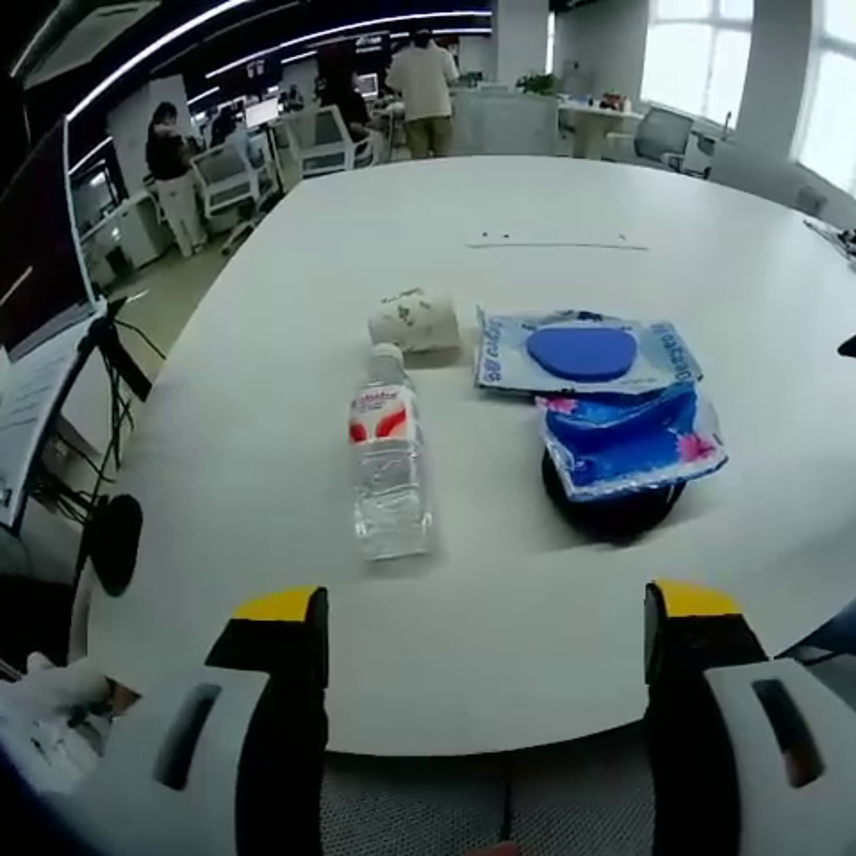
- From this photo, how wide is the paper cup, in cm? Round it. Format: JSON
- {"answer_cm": 6}
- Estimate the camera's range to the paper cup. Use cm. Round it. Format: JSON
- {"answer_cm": 33}
